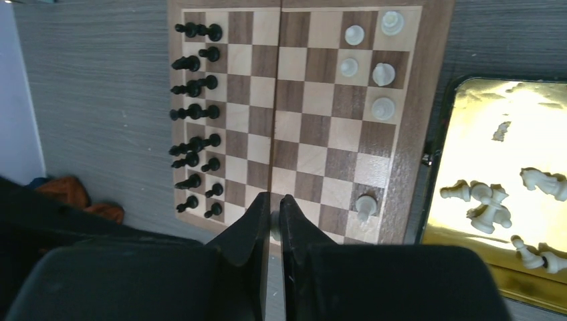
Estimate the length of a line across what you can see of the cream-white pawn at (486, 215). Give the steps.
Actual size ≈ 3.8 cm
Opposite edges: (480, 230), (497, 189)
Size in pixels = √((497 − 480)² + (230 − 189)²) = 44 px
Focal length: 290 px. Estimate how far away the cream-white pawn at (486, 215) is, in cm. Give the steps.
Distance = focal length × actual size ÷ size in pixels = 290 × 3.8 ÷ 44 = 25.0 cm
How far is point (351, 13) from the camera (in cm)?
24.7
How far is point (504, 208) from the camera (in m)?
0.25
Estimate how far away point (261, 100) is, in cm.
30.3
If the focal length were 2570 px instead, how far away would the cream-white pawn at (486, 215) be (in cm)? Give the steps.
Distance = focal length × actual size ÷ size in pixels = 2570 × 3.8 ÷ 44 = 222.0 cm
